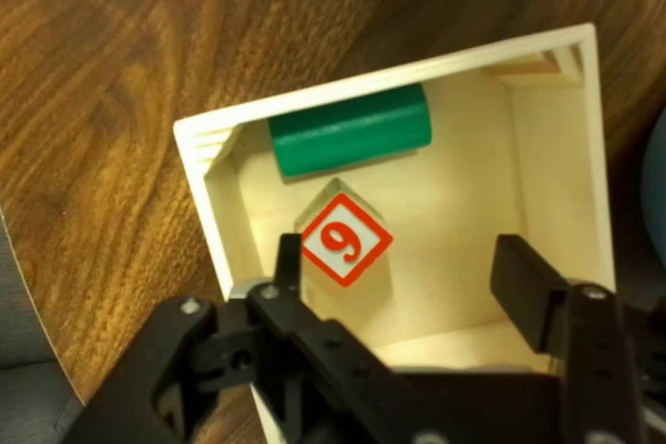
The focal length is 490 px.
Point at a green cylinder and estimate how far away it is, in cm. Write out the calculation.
Location: (351, 131)
Edges: (273, 151), (429, 114)
Size in the image = sqrt((429 - 273)^2 + (151 - 114)^2) = 160 px
True size ≈ 6.1 cm
Depth = focal length * true size / size in the image = 490 * 6.1 / 160 = 18.7 cm
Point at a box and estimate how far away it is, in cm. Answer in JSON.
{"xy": [599, 166], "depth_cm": 16.0}
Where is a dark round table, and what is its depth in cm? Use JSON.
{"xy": [98, 99], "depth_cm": 21.0}
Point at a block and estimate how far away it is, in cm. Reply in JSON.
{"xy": [347, 240], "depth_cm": 19.5}
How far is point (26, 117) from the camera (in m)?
0.211
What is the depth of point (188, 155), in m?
0.162
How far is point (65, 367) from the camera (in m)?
0.241
